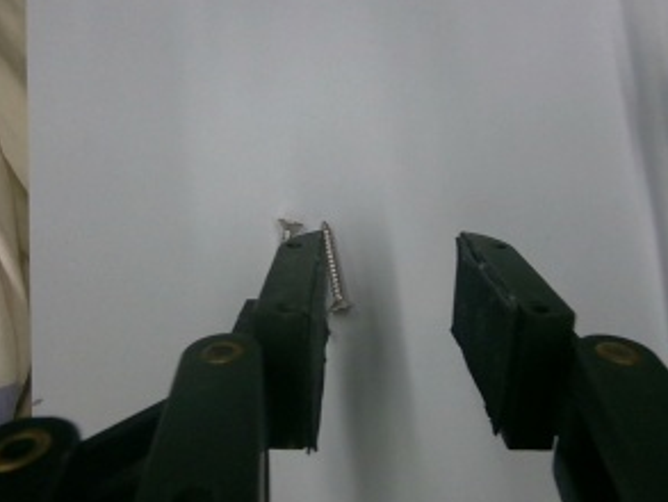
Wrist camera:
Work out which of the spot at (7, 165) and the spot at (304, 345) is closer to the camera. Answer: the spot at (304, 345)
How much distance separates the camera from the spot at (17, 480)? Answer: 5.2 centimeters
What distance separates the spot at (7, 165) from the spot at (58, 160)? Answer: 7.0 centimeters
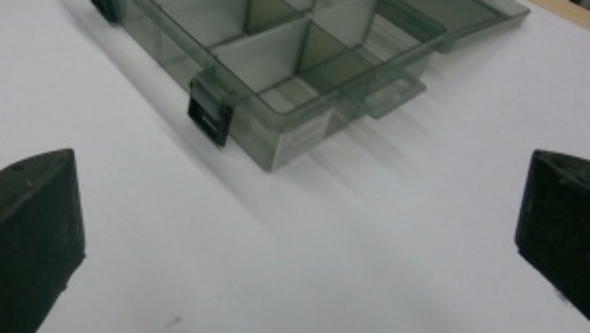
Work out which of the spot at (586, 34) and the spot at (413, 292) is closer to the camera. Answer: the spot at (413, 292)
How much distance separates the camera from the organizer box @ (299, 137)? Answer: 20.5 centimeters
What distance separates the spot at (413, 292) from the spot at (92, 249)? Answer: 13.2 centimeters
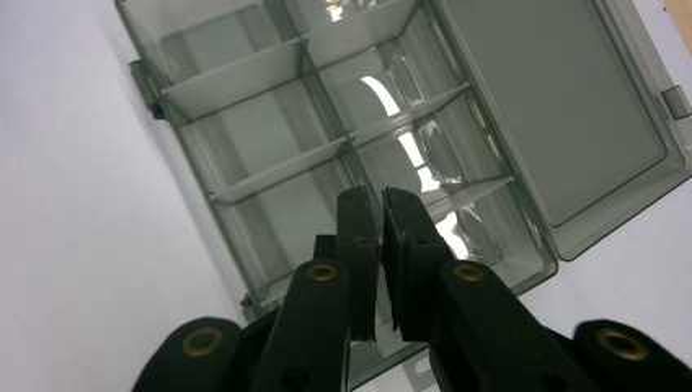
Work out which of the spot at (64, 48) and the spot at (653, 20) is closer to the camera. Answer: the spot at (64, 48)
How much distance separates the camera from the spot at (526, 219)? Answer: 16.5 centimeters
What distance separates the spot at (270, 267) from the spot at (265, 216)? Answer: 2.6 centimeters
